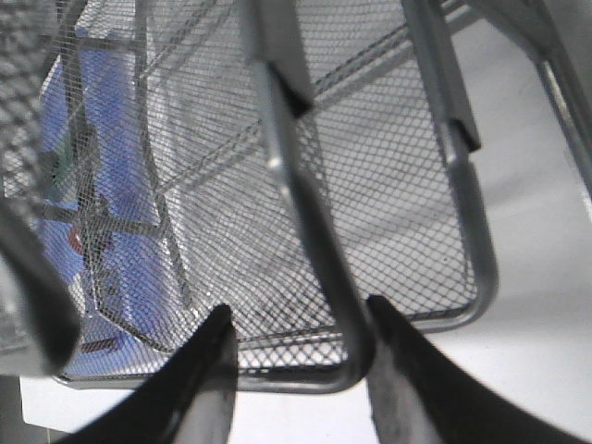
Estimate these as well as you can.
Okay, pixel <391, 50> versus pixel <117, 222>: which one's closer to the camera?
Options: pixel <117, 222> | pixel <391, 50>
pixel <391, 50>
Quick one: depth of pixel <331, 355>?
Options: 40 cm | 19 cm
19 cm
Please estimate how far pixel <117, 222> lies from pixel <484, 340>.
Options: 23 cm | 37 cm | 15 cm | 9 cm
23 cm
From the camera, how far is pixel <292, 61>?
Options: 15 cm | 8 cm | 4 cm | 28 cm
8 cm
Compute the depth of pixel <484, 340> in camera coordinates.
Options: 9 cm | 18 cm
18 cm
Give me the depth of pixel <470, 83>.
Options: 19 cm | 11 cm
19 cm
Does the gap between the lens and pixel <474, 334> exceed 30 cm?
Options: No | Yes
No
